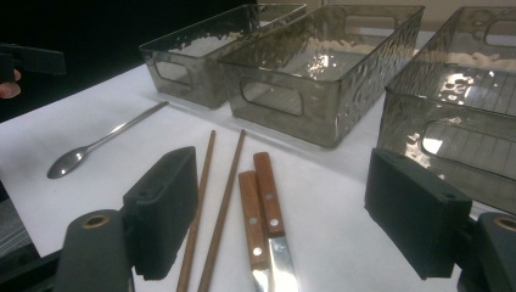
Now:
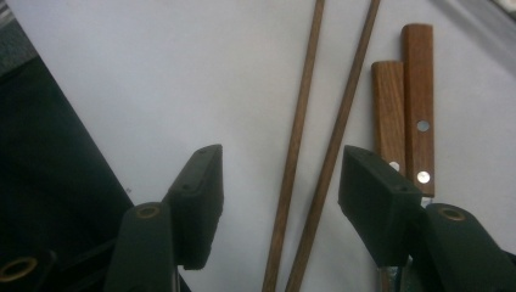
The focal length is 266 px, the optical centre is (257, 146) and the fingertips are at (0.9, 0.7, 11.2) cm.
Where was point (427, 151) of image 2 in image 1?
[274, 208]
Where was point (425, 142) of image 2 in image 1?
[272, 204]
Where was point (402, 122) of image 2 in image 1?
[256, 197]
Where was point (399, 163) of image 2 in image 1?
[256, 218]
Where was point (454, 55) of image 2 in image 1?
[286, 163]
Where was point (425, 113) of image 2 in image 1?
[269, 190]
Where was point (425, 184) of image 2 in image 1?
[275, 226]
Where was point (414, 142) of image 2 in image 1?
[265, 206]
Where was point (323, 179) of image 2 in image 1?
[213, 241]
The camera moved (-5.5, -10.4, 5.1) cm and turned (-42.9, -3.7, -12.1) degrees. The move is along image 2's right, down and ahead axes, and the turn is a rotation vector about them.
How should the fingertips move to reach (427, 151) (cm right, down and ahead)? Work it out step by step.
Match in image 1: (274, 208)
Lens distortion: small
Corrected for the turn = (274, 208) rotated by (42.9, 3.7, 12.1) degrees = (304, 0)
Disparity in y = 0 − 151 = -151 px
Pixels from centre = 0 − 146 = -146 px
Depth = (focal length × move down − pixels from centre × move ahead) ÷ disparity = (266 × (-10.4) − (-146) × 5.1) ÷ (-151) = (-2766.4 − (-744.6)) ÷ (-151) = -2021.8 ÷ (-151) = 13.4 cm
Right of the camera = (x − centre x) × depth ÷ focal length = (427 − 257) × 13.4 ÷ 266 = 8.6 cm
Down from the camera = (y − centre y) × depth ÷ focal length = (151 − 146) × 13.4 ÷ 266 = 0.3 cm
From the fingertips = (right, down, depth) − fingertips = (8.6, 0.3, 13.4) − (0.9, 0.7, 11.2) = (7.7, -0.4, 2.2) cm
Between the fingers? no
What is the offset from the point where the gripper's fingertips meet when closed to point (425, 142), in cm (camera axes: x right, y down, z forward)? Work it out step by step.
Match in image 1: (272, 204)
Lens distortion: small
Corrected for the turn = (272, 204) rotated by (42.9, 3.7, 12.1) degrees = (303, -5)
Disparity in y = -5 − 142 = -147 px
Pixels from centre = -5 − 146 = -151 px
Depth = (focal length × move down − pixels from centre × move ahead) ÷ disparity = (266 × (-10.4) − (-151) × 5.1) ÷ (-147) = (-2766.4 − (-770.1)) ÷ (-147) = -1996.3 ÷ (-147) = 13.6 cm
Right of the camera = (x − centre x) × depth ÷ focal length = (425 − 257) × 13.6 ÷ 266 = 8.6 cm
Down from the camera = (y − centre y) × depth ÷ focal length = (142 − 146) × 13.6 ÷ 266 = -0.2 cm
From the fingertips = (right, down, depth) − fingertips = (8.6, -0.2, 13.6) − (0.9, 0.7, 11.2) = (7.7, -0.9, 2.4) cm
Between the fingers? no
